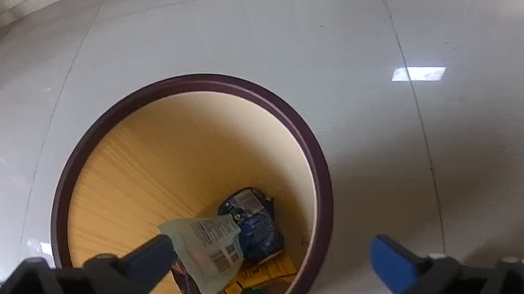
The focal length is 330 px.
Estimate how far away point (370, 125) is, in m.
0.531
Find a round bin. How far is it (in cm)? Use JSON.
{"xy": [187, 140], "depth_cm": 35.0}
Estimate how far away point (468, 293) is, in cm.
7.5
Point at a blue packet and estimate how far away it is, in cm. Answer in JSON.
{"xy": [251, 208], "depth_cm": 43.8}
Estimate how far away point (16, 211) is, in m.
0.543
